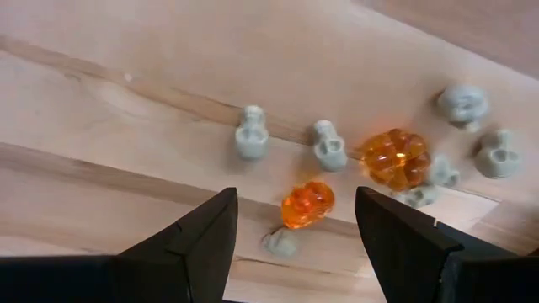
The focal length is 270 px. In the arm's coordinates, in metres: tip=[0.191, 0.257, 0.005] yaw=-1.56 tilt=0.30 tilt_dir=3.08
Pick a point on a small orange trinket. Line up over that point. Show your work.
Small orange trinket: pixel (307, 204)
Spot straight below the gripper: (300, 197)
Offset right in the image ≈ 0.003 m
Offset up in the image ≈ -0.001 m
Image right, in the arm's axes = (cos(yaw), sin(yaw)) = (cos(-1.56), sin(-1.56)) = (0.011, -1.000)
Image up, in the arm's axes = (-sin(yaw), cos(yaw)) = (1.000, 0.011)
Move = offset right × image right + offset up × image up = 0.003 × (0.011, -1.000) + (-0.001) × (1.000, 0.011) = (-0.001, -0.003) m
Goal = tip + move = (0.191, 0.257) + (-0.001, -0.003) = (0.190, 0.254) m
Length of the move = √((-0.001)² + (-0.003)²) = 0.003 m
Lined up already (within 0.02 m)? 0.003 < 0.02, so yes
